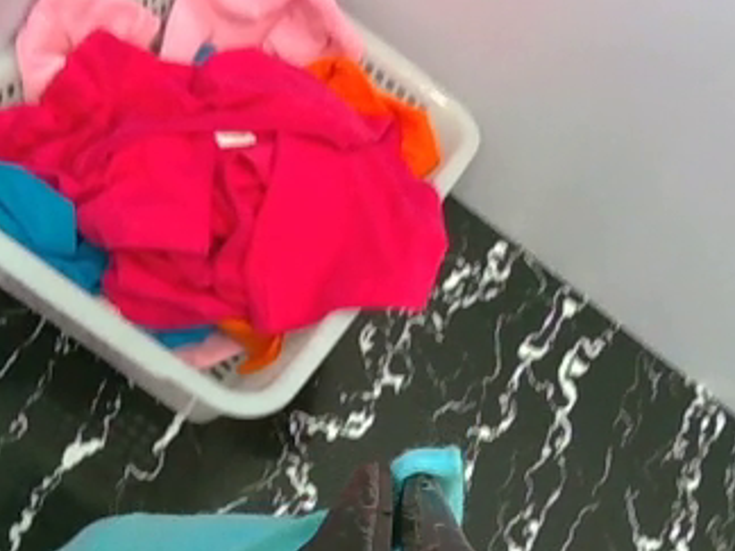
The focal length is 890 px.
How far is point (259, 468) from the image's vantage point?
1.907 feet

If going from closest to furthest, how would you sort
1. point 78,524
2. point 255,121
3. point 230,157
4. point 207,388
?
point 207,388
point 78,524
point 230,157
point 255,121

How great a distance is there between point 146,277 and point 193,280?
27 millimetres

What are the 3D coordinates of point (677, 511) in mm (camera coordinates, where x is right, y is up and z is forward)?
(258, -196, 706)

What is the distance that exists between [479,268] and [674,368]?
0.211 meters

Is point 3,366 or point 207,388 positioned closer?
point 207,388

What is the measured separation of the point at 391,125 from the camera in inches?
27.24

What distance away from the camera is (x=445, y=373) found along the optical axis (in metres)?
0.690

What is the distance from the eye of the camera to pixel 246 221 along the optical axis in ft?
1.790

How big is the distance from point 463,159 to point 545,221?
135 millimetres

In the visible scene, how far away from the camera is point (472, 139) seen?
691 millimetres

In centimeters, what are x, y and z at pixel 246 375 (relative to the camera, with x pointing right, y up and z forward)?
(-7.9, -6.6, 58.1)

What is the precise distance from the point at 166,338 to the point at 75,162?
0.117 m

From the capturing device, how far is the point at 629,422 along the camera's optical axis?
74.1 cm

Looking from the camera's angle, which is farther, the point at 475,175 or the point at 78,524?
the point at 475,175

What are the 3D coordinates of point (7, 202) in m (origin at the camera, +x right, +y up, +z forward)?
(-0.198, 0.039, 0.506)

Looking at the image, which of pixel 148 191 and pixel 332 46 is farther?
pixel 332 46

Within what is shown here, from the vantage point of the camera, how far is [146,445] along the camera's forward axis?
55.9 cm

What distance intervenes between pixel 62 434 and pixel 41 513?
2.06 inches

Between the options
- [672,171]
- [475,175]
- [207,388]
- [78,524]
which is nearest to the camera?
[207,388]

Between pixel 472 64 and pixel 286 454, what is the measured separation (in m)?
0.341

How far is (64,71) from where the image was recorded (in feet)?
1.880

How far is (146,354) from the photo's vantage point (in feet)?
1.568
